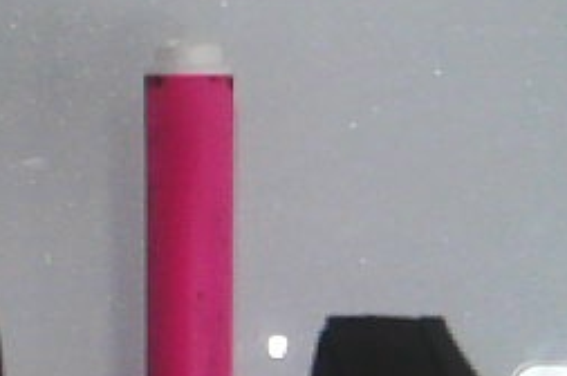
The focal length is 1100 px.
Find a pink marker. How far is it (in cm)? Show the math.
Pixel: (189, 86)
Edge pixels: (149, 367), (229, 367)
Apparent size = 229 − 149 = 80 px
Physical size ≈ 1.4 cm
Distance = focal length × physical size ÷ apparent size = 1100 × 1.4 ÷ 80 = 19.2 cm
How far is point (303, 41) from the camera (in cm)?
19.8
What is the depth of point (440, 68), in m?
0.198
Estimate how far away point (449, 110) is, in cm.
19.8
